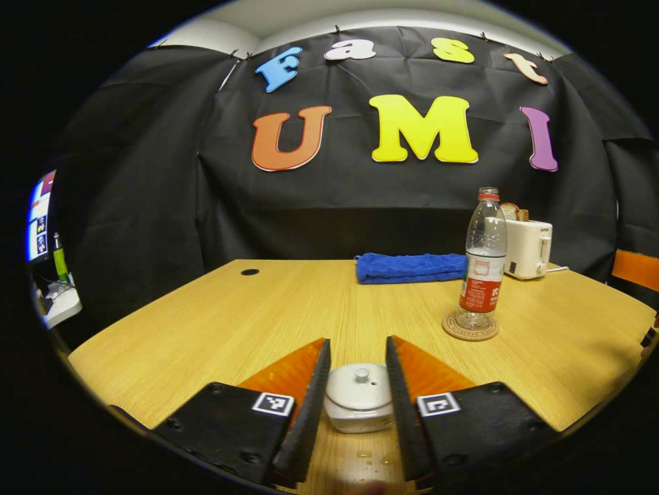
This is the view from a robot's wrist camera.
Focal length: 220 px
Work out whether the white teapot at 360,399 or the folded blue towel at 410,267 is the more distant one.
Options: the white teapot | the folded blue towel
the folded blue towel

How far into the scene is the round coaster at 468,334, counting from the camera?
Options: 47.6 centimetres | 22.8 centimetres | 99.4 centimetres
22.8 centimetres

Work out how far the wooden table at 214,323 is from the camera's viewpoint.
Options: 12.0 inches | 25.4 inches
12.0 inches

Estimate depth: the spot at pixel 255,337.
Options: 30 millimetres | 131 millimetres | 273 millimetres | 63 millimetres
273 millimetres

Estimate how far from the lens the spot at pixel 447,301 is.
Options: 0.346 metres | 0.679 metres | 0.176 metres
0.346 metres

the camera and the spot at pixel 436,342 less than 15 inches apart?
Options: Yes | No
Yes

